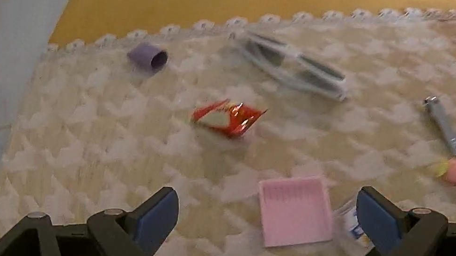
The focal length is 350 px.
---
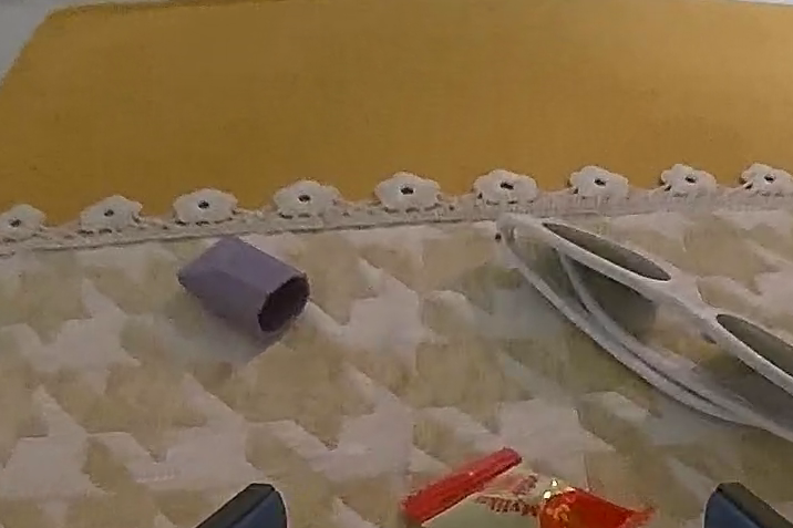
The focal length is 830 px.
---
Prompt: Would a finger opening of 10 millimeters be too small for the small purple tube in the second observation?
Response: yes

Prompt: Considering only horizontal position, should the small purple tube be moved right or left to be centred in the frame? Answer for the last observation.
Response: right

